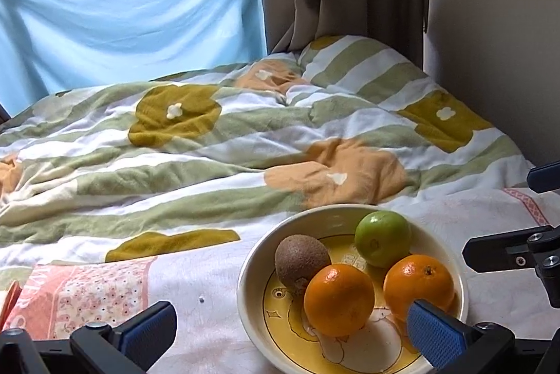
Q: The green round fruit seen at (381, 233) wider than 1 inch?
A: yes
Q: Should the green round fruit seen at (381, 233) go left or right if it is to be horizontally centred in this photo?
A: left
Q: Going from the green round fruit seen at (381, 233) to the brown kiwi seen at (301, 256), what are the camera-frame left/right, up/down and forward/back distances? [inches]
A: left by 2.9 inches, then down by 0.8 inches, then back by 0.6 inches
